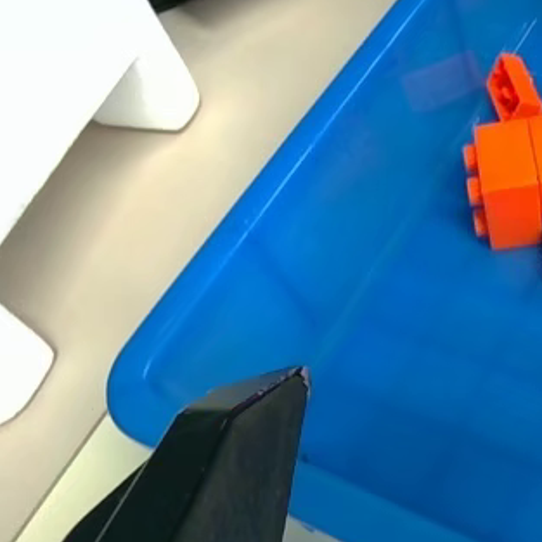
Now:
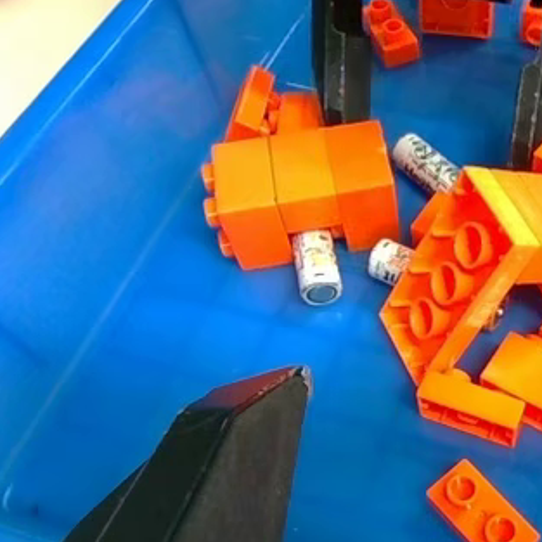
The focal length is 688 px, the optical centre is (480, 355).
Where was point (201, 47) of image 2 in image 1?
[463, 33]
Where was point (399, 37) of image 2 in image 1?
out of view
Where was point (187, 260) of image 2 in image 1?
[438, 237]
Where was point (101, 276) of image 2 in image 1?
[363, 247]
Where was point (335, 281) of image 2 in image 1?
out of view
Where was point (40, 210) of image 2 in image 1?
[327, 180]
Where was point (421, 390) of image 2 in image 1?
out of view
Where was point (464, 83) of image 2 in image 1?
out of view
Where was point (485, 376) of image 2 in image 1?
out of view
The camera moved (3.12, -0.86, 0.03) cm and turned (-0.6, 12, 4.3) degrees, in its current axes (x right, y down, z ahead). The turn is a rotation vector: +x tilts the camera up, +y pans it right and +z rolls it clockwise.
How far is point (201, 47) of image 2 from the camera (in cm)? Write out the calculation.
Match in image 1: (463, 33)
Lens distortion: small
Without the rotation = (463, 33) rotated by (0.6, -12, -4.3) degrees = (290, 22)
Disparity in x = 290 - 201 = 89 px
Pixels from centre = 290 - 480 = -190 px
Depth = (focal length * move right - pixels from centre * move ahead) / disparity = (688 * 3.12 - (-190) * 0.03) / 89 = (2146.56 - (-5.7)) / 89 = 2152.26 / 89 = 24.2 cm
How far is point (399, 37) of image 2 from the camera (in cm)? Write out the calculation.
Match in image 1: out of view, so can't triangulate
Estimated depth ~ 26.7 cm
